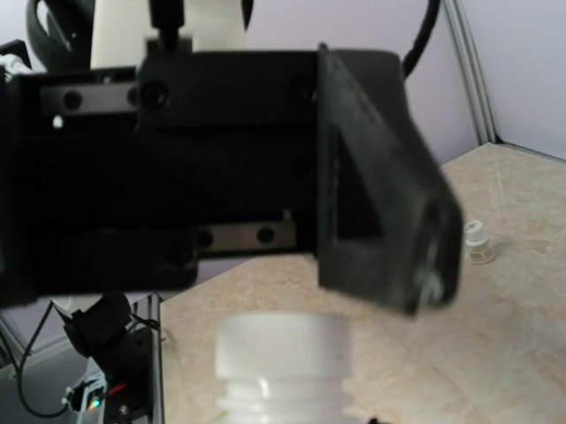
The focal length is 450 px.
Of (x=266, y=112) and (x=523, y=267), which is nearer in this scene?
(x=266, y=112)

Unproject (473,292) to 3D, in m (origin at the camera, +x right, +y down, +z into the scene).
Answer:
(0.230, 0.095, 0.503)

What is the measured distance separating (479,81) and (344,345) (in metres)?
0.900

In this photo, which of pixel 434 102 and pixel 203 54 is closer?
pixel 203 54

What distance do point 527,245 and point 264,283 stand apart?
0.388 metres

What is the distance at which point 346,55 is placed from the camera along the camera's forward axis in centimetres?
10.9

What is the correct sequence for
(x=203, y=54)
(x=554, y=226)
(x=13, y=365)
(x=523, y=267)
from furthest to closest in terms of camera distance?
(x=13, y=365) → (x=554, y=226) → (x=523, y=267) → (x=203, y=54)

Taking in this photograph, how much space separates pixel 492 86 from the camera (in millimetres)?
828

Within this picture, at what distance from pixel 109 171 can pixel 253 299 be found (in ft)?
1.895

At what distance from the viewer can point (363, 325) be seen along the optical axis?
1.744ft

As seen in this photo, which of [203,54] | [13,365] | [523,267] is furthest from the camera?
[13,365]

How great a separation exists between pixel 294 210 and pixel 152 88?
5.3 cm

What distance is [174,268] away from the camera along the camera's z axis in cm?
12.4

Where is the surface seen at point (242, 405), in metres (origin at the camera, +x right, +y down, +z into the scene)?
(-0.006, 0.035, 0.077)

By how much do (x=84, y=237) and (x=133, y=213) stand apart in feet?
0.049

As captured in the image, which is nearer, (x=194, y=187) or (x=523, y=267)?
(x=194, y=187)

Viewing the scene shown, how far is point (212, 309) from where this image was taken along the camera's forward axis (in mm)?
697

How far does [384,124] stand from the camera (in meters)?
0.079

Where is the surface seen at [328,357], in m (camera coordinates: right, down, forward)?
(0.009, 0.027, 0.080)

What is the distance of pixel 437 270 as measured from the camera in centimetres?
6.1

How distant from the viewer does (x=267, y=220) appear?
0.134 m

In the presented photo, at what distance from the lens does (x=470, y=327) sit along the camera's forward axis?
0.457m

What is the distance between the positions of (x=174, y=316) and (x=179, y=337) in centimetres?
6.6
